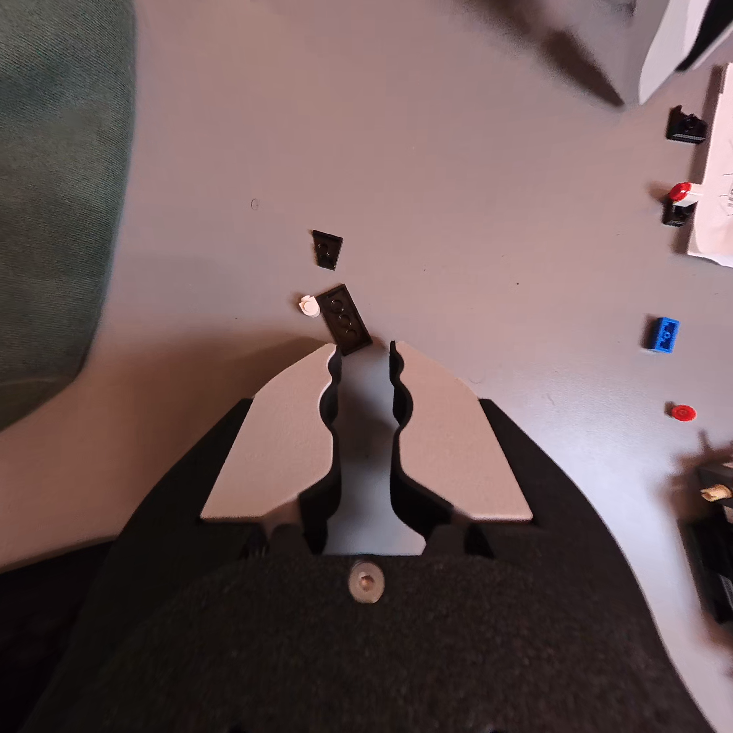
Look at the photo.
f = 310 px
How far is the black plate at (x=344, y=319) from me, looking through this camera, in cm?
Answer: 15.2 cm.
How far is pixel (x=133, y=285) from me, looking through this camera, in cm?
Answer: 15.2 cm.
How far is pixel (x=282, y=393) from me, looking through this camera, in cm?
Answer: 9.7 cm.
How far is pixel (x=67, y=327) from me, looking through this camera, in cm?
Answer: 13.7 cm.
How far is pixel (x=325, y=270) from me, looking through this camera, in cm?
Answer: 15.3 cm.
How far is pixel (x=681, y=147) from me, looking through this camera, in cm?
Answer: 15.2 cm.
